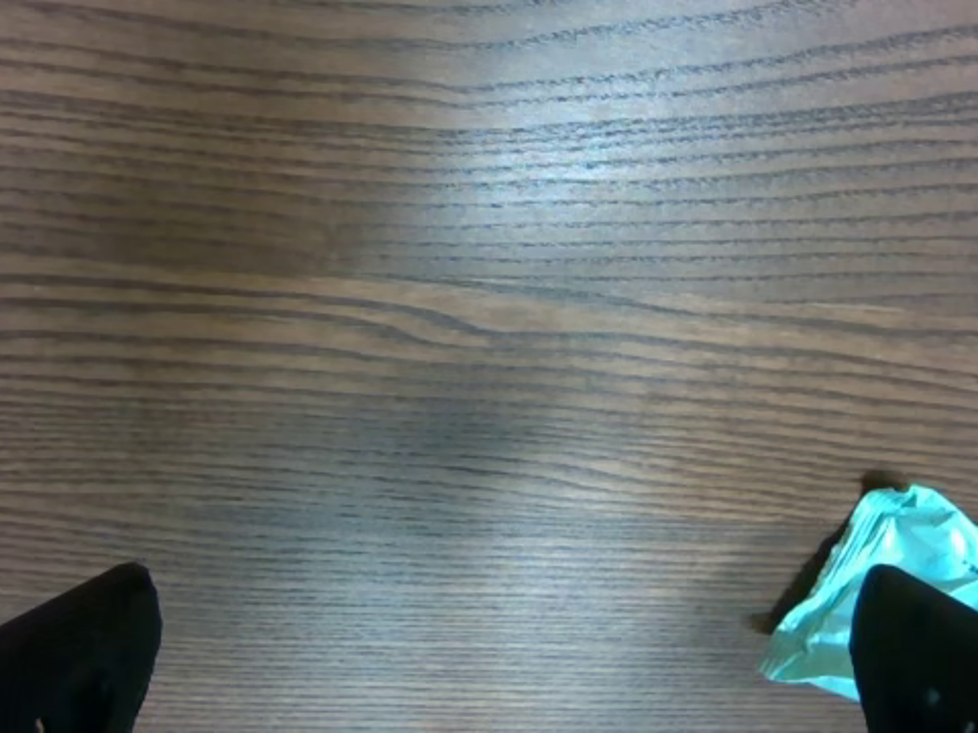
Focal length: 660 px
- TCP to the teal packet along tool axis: 0.109 meters
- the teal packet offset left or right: right: 0.144 meters
